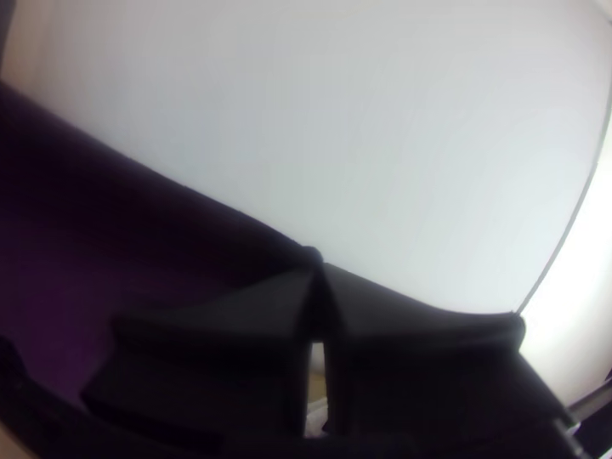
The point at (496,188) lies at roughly 48.4 cm from the camera.
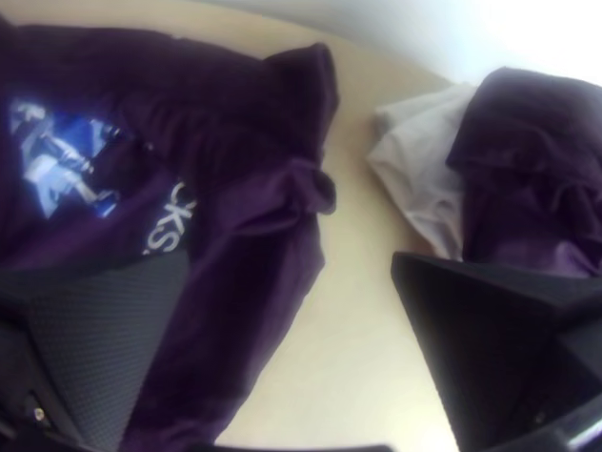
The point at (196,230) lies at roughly 25.1 cm from the camera.
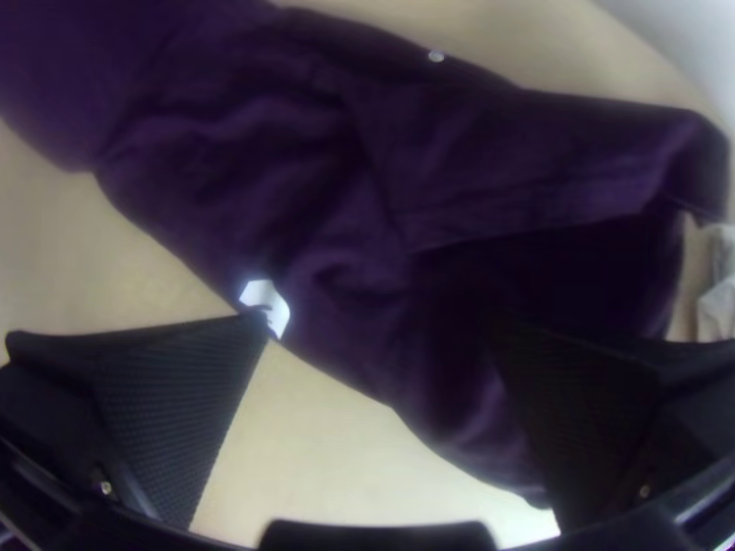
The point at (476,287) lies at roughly 15.8 cm from the camera.
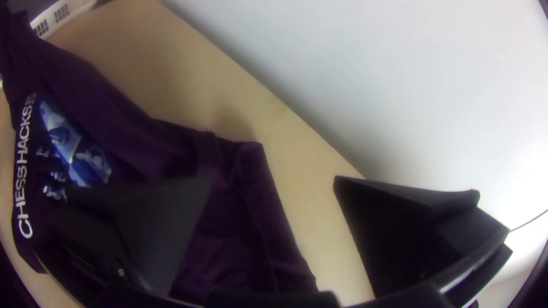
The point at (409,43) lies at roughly 26.1 cm from the camera.
